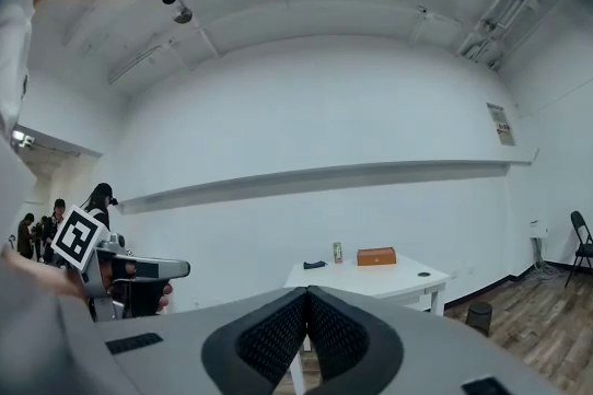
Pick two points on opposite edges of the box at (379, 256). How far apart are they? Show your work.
Real span ~ 25.0 cm
Edge pixels: (356, 258), (396, 255)
Span in pixels = sqrt((396 - 356)**2 + (258 - 255)**2) = 40 px
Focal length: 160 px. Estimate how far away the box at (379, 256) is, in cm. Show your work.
Depth = focal length * real span / span in pixels = 160 * 25.0 / 40 = 100.0 cm
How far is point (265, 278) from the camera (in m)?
1.333
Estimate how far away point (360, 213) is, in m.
1.343
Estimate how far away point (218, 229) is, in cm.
139.2
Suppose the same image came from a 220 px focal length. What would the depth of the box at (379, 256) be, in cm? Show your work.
Depth = focal length * real span / span in pixels = 220 * 25.0 / 40 = 137.5 cm
